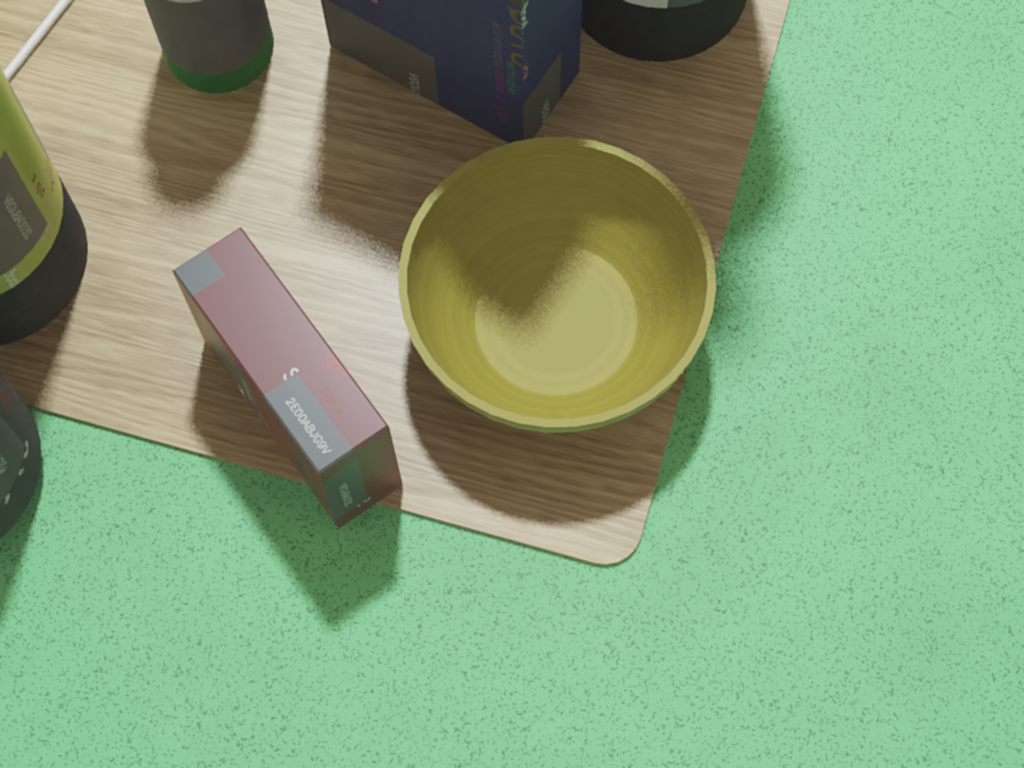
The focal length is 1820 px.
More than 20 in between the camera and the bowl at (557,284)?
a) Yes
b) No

a

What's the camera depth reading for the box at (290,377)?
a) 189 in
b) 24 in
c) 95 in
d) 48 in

b

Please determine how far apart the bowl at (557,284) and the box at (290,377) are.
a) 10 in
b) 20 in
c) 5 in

c

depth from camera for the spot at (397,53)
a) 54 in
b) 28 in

b

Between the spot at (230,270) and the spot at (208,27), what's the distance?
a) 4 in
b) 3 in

a

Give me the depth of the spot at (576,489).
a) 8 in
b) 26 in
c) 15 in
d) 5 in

b

